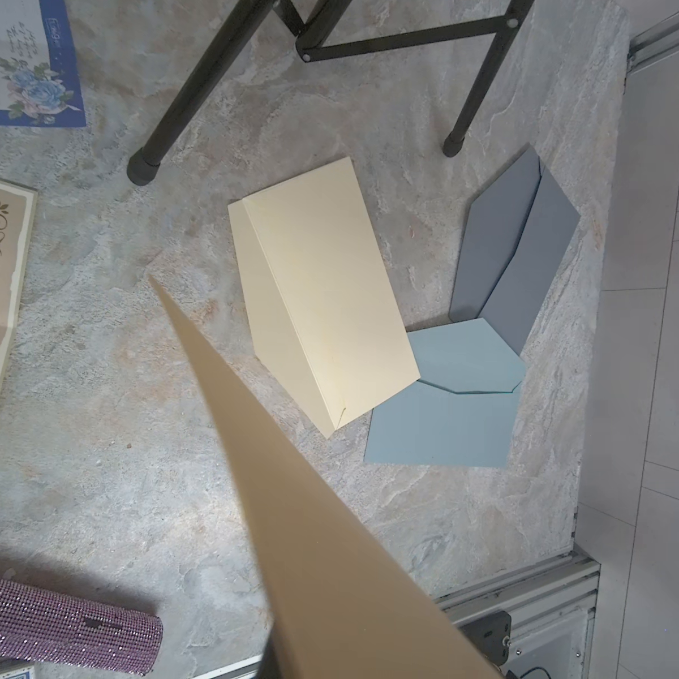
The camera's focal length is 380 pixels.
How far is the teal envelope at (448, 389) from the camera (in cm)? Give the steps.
Physical size ≈ 15.7 cm
Edges: (435, 464), (461, 322)
Size in the image = √((461 - 435)² + (464 - 322)²) = 144 px
Depth = focal length × physical size / size in the image = 380 × 15.7 / 144 = 41.4 cm
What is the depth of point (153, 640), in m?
0.30
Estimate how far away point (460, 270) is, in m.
0.43
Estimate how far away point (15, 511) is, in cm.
27.6
